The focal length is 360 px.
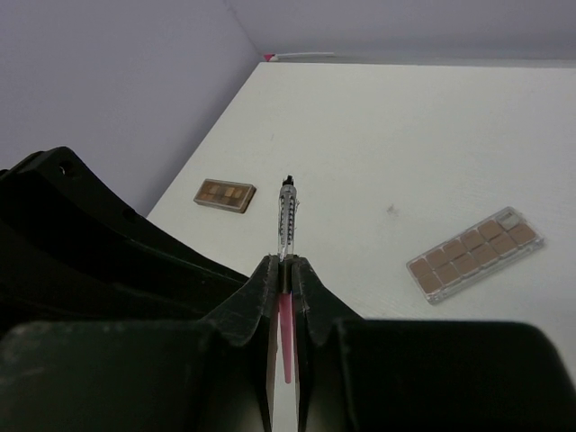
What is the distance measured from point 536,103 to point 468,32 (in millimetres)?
163

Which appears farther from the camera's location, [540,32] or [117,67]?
[117,67]

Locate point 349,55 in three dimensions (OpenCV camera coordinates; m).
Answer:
(0.127, -0.313, 0.692)

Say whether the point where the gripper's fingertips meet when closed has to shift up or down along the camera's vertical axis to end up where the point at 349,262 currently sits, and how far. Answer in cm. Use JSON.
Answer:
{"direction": "down", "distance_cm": 4.0}

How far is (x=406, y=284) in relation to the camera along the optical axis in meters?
0.40

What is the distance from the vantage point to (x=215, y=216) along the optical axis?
62.6 cm

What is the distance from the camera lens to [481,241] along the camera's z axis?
37.3 centimetres

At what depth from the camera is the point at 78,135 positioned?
637mm

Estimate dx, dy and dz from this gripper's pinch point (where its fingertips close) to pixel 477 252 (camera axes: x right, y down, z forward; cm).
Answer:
(20.2, 1.9, 22.1)

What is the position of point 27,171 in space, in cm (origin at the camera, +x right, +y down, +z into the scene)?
(-9.9, -1.7, 13.5)

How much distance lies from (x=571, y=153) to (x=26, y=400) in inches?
19.41

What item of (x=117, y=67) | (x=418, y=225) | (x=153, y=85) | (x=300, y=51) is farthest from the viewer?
(x=300, y=51)

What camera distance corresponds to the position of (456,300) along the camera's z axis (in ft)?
1.20

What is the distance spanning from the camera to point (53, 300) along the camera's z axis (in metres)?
0.12

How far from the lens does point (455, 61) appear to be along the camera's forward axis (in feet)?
1.80

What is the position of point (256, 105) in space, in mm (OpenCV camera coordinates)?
(-58, -228, 741)

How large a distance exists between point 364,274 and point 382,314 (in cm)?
5.5

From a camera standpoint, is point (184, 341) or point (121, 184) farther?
point (121, 184)

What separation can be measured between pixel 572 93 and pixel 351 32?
0.37 m

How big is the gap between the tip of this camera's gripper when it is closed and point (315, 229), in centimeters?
35.9

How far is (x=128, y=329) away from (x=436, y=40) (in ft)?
2.14

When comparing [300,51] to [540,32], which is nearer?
[540,32]

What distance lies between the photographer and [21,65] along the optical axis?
0.55 m

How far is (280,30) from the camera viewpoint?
0.75m

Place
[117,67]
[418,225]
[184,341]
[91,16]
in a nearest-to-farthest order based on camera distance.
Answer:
[184,341] → [418,225] → [91,16] → [117,67]

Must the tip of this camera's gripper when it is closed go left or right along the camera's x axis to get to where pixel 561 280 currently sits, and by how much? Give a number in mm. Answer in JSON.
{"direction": "right", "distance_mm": 260}

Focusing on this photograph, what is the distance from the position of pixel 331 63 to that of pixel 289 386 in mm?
597
